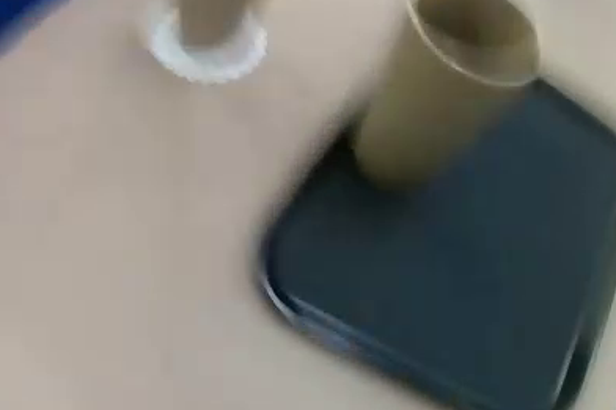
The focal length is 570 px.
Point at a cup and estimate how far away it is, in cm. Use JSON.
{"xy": [459, 71], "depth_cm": 28.2}
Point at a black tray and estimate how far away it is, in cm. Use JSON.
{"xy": [465, 283], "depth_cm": 41.2}
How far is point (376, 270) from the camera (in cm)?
39.6
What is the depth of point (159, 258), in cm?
35.9
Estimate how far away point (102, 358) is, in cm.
32.9
